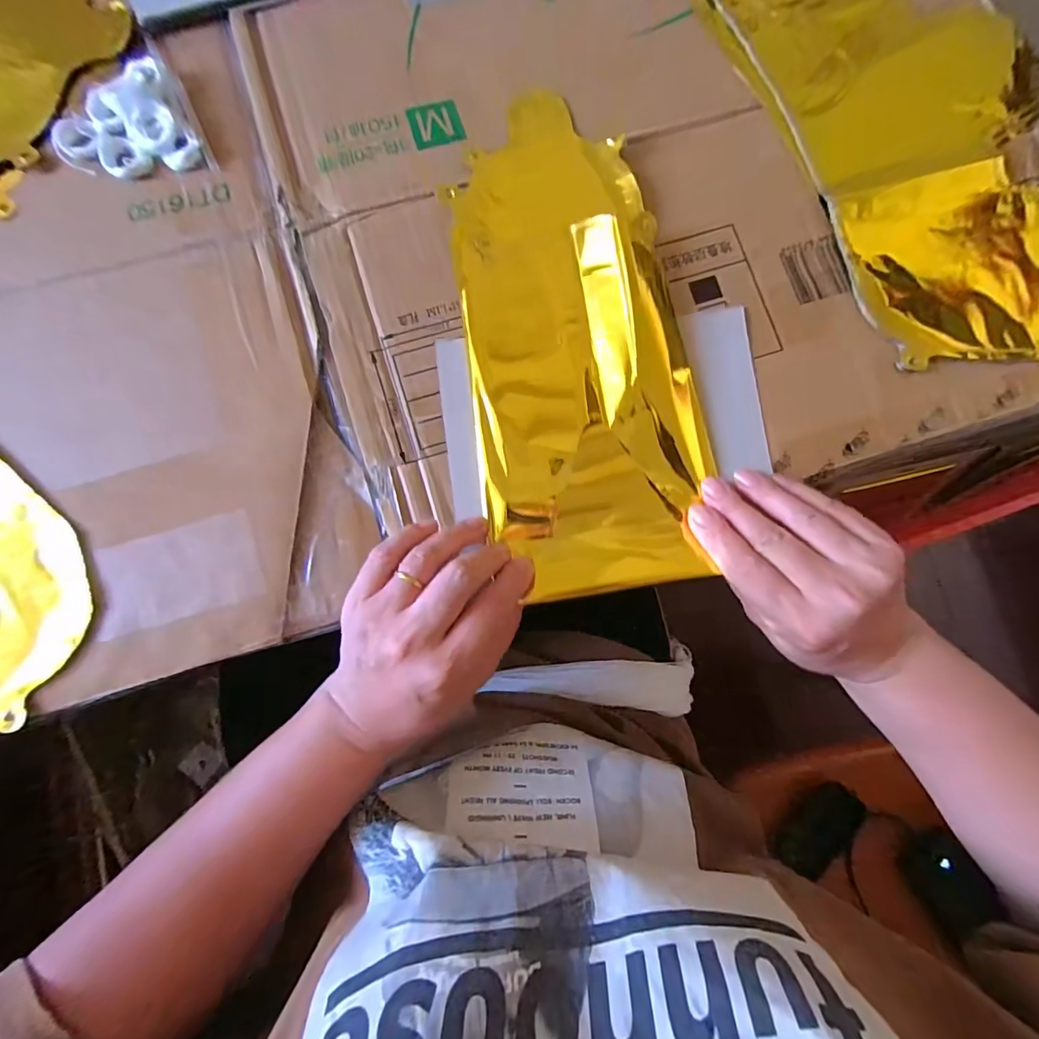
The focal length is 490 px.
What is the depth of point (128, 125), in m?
0.304
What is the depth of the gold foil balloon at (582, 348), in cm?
30.1
